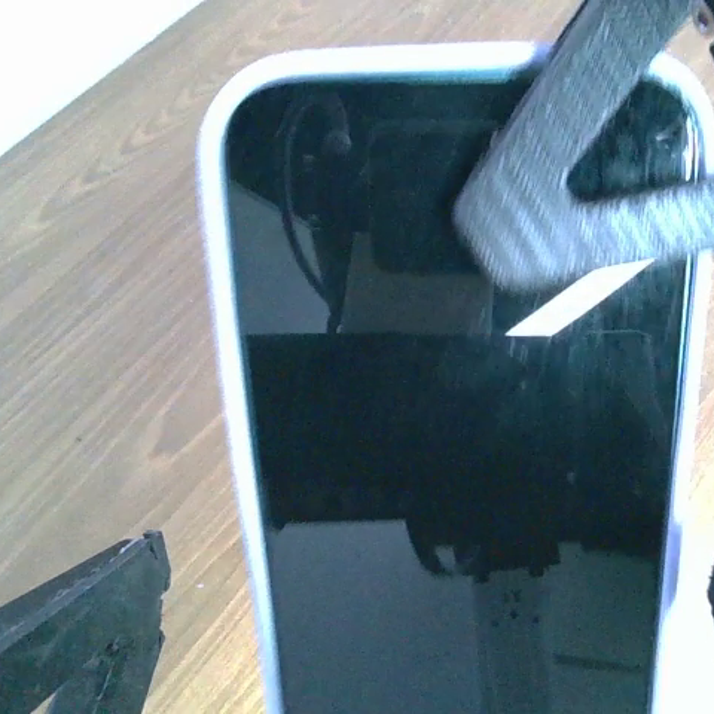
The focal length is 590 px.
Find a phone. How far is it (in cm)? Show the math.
Pixel: (460, 457)
Endpoints: (222, 383), (698, 375)
Span in pixels = sqrt((698 - 222)**2 + (383 - 375)**2) = 476 px
Real span ~ 7.4 cm
Depth = focal length * real span / span in pixels = 590 * 7.4 / 476 = 9.2 cm
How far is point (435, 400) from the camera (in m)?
0.091
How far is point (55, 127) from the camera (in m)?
0.387
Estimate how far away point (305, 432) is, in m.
0.092
